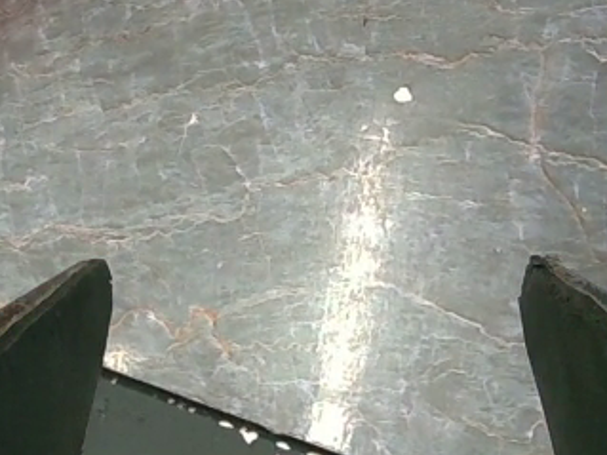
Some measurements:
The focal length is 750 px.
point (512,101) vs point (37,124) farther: Point (37,124).
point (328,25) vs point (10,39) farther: Point (10,39).
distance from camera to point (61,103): 37 centimeters.
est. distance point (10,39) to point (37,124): 5 centimeters.
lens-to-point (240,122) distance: 33 centimeters.
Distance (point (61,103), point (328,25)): 14 centimeters.
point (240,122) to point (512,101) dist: 12 centimeters.
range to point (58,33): 37 centimeters.
